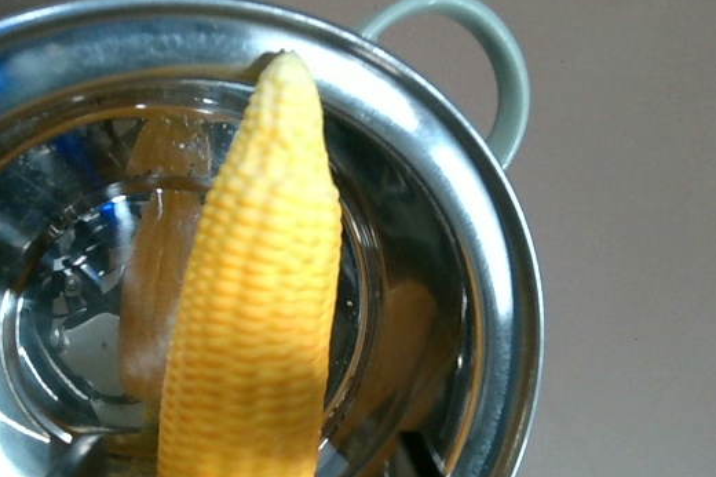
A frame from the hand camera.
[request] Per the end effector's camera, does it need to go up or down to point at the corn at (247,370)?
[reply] up
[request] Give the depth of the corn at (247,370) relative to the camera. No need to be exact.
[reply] 15 cm
